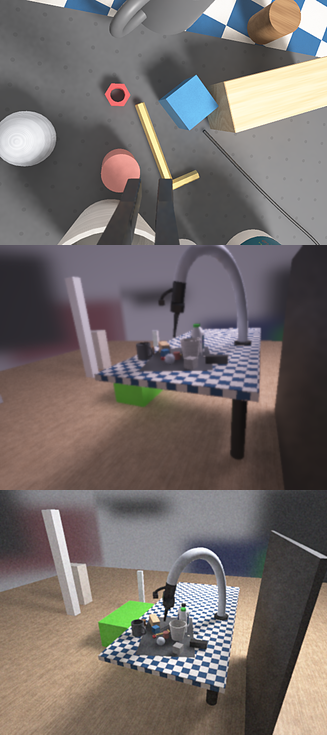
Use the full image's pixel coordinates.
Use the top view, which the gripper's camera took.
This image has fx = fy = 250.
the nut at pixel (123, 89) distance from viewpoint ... 22.3cm
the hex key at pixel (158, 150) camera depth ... 23.4cm
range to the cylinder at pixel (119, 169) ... 20.3cm
